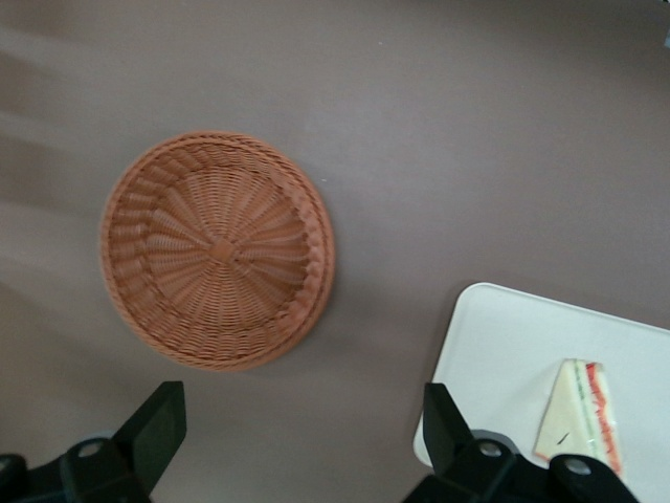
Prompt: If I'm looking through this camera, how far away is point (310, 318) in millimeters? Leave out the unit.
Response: 493

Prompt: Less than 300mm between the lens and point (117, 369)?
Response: nope

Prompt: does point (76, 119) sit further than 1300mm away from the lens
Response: nope

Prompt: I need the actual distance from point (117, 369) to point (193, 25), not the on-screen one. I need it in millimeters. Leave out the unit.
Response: 477

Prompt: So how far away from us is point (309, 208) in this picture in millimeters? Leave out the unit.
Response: 479

